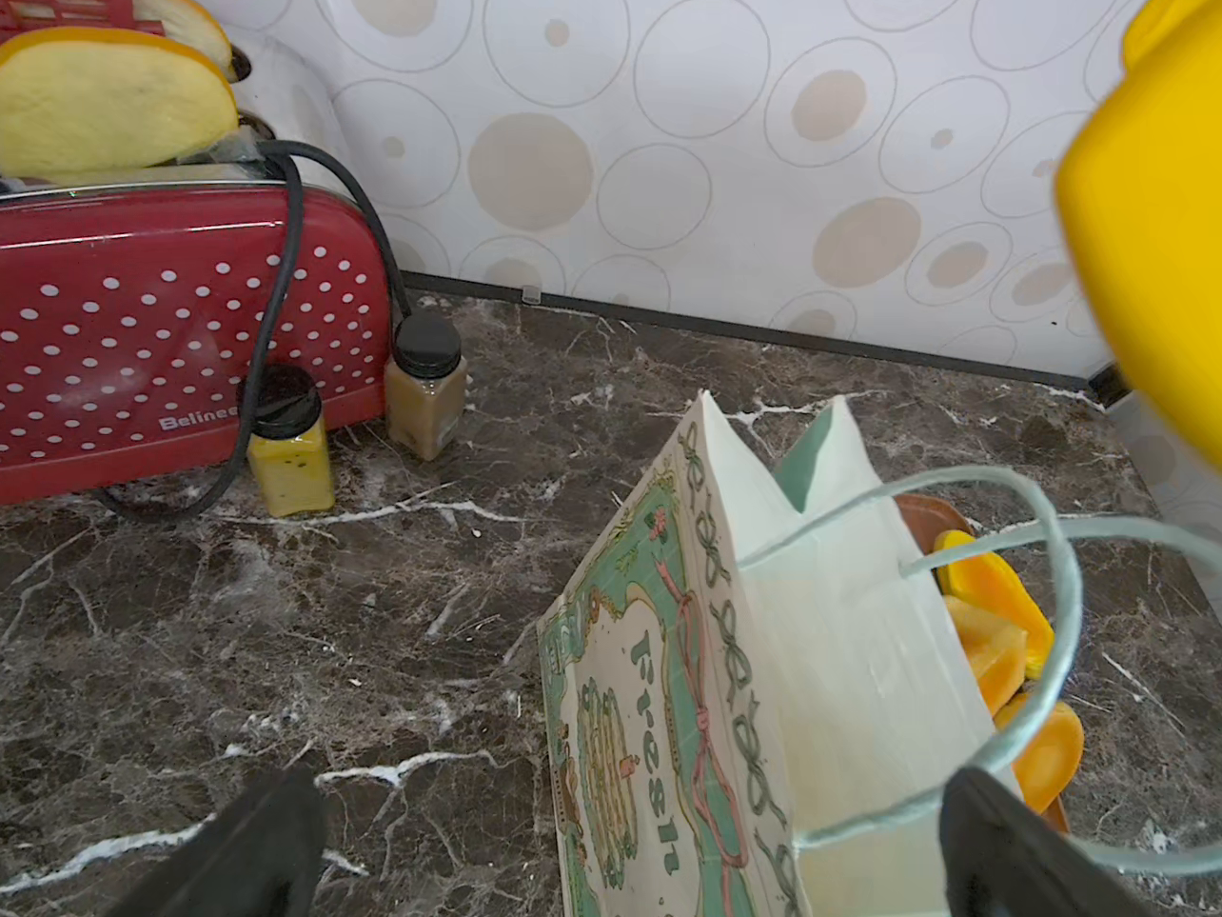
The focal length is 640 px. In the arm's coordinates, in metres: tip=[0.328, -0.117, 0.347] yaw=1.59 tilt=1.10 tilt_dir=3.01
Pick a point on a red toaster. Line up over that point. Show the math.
Red toaster: pixel (49, 317)
Where the gripper would land: (448, 888)
Offset right in the picture: about -0.232 m
Offset up in the picture: about 0.209 m
Picture right, in the arm's axes = (cos(yaw), sin(yaw)) = (cos(1.59), sin(1.59)) = (-0.019, 1.000)
Picture up, in the arm's axes = (-sin(yaw), cos(yaw)) = (-1.000, -0.019)
Move = offset right * picture right + offset up * picture up = -0.232 * (-0.019, 1.000) + 0.209 * (-1.000, -0.019) = (-0.205, -0.236) m
Goal = tip + move = (0.328, -0.117) + (-0.205, -0.236) = (0.123, -0.353) m
Length of the move = sqrt((-0.205)^2 + (-0.236)^2) = 0.313 m
Lined up before the move (within 0.02 m)? 0.313 >= 0.02, so no
